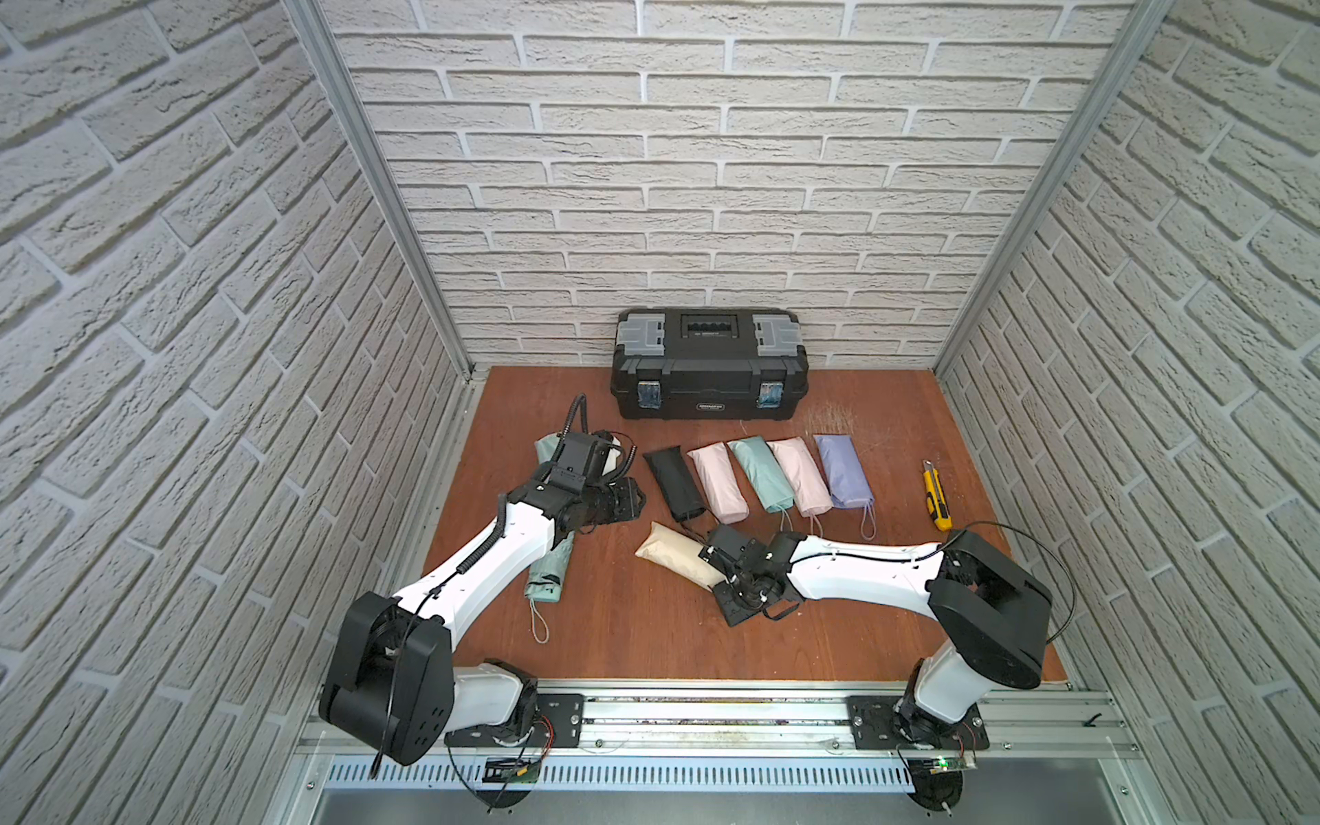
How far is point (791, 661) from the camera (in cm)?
81.6
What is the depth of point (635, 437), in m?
1.09
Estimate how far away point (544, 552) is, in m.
0.59
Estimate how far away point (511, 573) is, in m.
0.53
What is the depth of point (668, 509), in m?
0.98
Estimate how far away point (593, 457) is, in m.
0.68
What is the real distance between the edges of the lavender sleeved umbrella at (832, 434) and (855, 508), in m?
0.17
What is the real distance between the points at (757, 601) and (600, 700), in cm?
33.7
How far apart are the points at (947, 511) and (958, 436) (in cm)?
27.6
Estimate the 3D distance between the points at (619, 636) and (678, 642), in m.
0.10
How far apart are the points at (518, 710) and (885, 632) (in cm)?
59.4
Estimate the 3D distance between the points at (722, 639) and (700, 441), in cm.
41.4
